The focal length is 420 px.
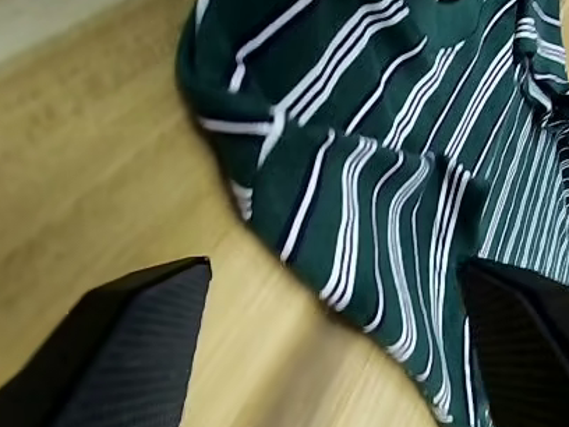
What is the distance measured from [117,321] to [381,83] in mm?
119

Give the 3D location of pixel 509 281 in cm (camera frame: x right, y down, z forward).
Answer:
(4.1, 1.2, 7.2)

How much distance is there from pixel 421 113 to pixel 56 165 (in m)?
0.137

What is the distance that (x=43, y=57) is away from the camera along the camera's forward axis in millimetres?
85

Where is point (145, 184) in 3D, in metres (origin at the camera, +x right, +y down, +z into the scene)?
(-0.031, -0.006, 0.100)

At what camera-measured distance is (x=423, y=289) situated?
173 mm

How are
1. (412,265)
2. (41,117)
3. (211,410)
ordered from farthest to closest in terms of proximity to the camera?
1. (412,265)
2. (211,410)
3. (41,117)

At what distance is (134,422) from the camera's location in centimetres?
7.1

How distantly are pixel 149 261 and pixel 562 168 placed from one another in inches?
14.63

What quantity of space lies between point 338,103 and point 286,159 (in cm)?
2.9

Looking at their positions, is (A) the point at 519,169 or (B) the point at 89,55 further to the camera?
(A) the point at 519,169

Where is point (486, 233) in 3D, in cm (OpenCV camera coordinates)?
(11.6, 1.2, 23.3)

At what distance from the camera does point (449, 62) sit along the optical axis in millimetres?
190

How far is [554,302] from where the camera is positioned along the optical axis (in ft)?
0.208

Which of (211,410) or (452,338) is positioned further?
(452,338)

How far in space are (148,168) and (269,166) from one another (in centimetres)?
3.1

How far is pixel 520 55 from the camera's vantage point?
25.1 centimetres

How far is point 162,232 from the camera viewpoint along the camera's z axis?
0.337 ft

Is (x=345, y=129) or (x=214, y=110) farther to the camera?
(x=345, y=129)

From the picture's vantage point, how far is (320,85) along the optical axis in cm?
12.7

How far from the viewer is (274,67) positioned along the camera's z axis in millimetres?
116

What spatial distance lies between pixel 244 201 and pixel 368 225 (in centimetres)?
5.0

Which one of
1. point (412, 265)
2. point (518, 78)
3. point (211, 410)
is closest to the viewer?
point (211, 410)
